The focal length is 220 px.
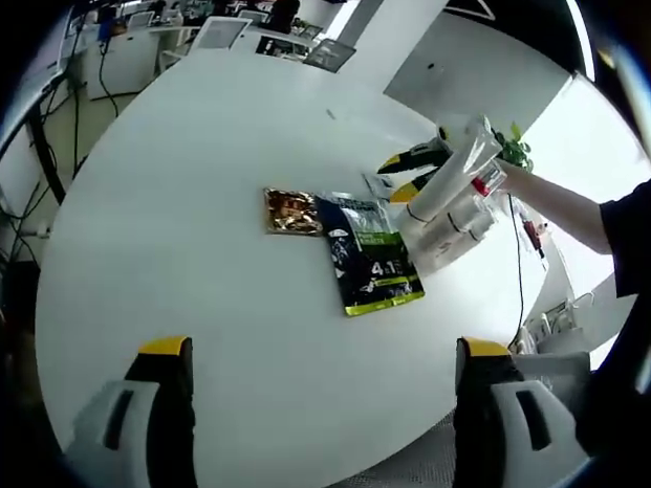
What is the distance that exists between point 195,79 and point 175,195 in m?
0.400

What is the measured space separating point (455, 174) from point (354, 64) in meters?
2.801

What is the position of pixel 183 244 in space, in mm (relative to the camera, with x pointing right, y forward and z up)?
(-128, 171, -1)

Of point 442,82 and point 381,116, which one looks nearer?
point 381,116

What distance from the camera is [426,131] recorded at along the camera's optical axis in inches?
32.15

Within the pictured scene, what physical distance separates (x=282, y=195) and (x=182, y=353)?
0.201 m

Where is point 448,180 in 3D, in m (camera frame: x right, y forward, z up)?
(0.147, 0.229, 0.076)

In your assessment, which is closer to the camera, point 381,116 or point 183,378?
point 183,378

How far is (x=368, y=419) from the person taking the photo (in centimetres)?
15.0

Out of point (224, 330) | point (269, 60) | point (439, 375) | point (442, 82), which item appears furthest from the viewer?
point (442, 82)

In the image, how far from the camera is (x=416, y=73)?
7.885 feet

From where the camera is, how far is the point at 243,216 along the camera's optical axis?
0.703 feet

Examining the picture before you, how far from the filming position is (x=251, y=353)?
150 millimetres

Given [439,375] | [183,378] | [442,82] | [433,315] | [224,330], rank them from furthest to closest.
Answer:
[442,82]
[433,315]
[439,375]
[224,330]
[183,378]

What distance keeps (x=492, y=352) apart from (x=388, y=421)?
0.143 metres

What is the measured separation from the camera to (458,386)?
0.073m

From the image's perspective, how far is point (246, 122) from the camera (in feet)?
1.013

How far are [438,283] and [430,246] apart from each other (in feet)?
0.225

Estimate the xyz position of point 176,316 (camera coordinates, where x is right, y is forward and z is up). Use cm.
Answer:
(-11.7, 13.9, -5.8)

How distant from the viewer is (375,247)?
0.260 metres

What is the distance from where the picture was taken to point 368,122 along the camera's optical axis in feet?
1.732

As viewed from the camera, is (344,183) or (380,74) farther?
(380,74)

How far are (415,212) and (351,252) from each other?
0.368 ft
